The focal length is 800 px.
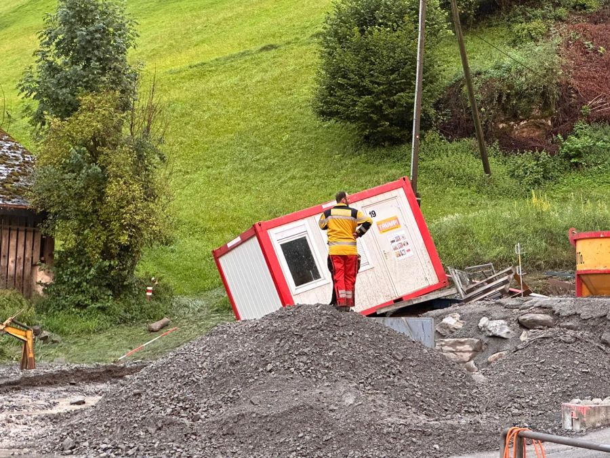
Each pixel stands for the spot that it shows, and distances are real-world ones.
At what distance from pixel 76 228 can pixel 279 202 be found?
10.6 meters

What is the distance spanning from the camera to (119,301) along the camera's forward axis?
20.5 meters

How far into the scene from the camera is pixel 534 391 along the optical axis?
386 inches

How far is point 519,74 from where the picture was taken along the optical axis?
31375 mm

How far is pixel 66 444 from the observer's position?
8438 millimetres

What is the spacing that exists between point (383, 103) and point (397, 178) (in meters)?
3.32

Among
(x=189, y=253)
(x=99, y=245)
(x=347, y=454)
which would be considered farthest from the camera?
(x=189, y=253)

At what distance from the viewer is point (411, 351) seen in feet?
33.4

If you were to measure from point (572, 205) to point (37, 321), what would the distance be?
15694 millimetres

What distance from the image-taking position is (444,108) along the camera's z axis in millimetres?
33188

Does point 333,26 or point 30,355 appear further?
point 333,26

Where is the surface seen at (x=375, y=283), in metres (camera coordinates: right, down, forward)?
(1.35, 1.05, 15.22)

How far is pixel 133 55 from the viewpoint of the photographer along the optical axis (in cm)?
5328

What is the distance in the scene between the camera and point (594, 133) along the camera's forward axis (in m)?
30.4

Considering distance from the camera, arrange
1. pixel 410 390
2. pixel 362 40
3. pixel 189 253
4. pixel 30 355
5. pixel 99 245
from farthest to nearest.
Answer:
pixel 362 40
pixel 189 253
pixel 99 245
pixel 30 355
pixel 410 390

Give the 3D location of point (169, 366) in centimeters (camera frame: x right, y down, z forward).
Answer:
(-166, 168, 981)

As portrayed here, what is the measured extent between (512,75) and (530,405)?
24157 millimetres

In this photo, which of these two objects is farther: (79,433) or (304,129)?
(304,129)

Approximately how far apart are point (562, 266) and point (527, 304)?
6.95 meters

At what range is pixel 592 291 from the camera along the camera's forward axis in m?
14.8

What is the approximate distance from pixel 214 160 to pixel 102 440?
1075 inches

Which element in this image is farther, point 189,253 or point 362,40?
point 362,40

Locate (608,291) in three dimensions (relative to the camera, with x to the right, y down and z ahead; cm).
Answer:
(557, 114, 1462)
